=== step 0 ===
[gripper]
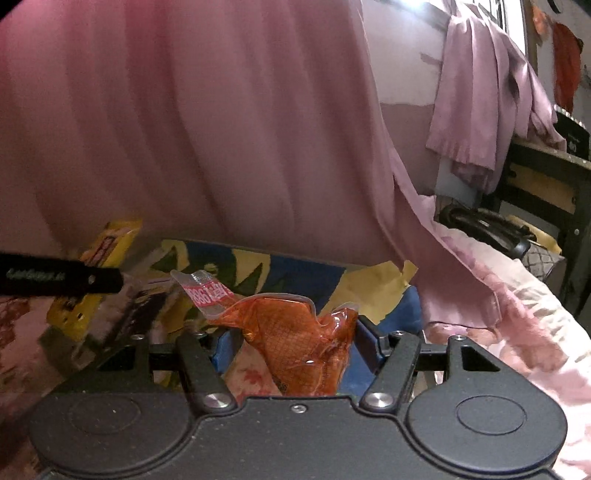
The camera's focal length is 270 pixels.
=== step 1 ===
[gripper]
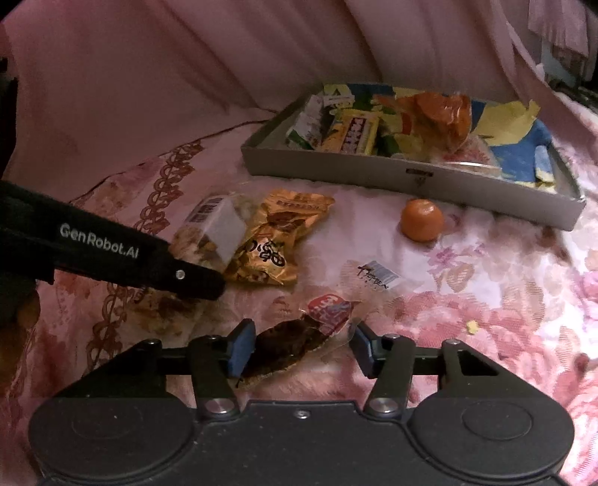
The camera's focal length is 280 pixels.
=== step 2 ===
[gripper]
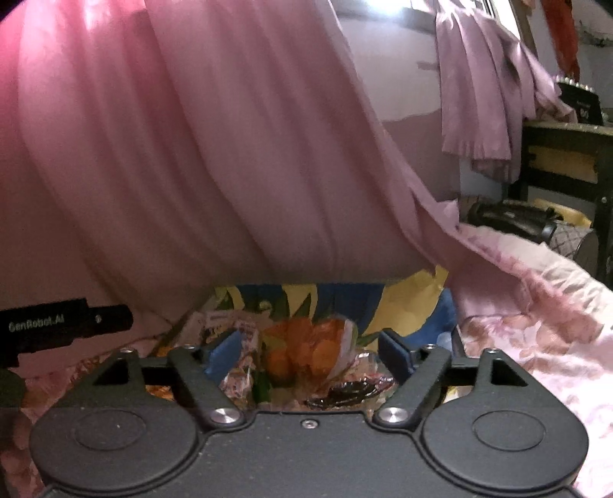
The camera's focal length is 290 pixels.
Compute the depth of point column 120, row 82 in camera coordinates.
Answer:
Approx. 31.7 cm.
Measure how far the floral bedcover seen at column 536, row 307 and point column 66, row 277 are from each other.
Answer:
Approx. 73.5 cm.
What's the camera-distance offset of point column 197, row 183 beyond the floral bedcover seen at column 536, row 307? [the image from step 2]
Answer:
Approx. 15.0 cm.
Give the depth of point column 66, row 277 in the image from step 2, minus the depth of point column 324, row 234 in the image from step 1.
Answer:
16.1 cm.
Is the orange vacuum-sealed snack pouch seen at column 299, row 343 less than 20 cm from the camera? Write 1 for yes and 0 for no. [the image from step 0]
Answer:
1
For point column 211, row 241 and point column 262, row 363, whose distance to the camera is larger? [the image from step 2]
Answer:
Point column 211, row 241.
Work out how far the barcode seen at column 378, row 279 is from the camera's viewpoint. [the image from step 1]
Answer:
Approx. 18.8 cm.
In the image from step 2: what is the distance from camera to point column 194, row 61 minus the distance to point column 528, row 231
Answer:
Approx. -10.7 cm.
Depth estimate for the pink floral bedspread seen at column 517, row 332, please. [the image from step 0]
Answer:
Approx. 23.6 cm.
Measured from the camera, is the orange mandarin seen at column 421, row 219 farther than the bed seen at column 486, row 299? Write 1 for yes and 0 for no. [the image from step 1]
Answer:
1
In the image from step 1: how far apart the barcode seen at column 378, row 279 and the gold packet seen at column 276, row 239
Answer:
Approx. 8.0 cm.
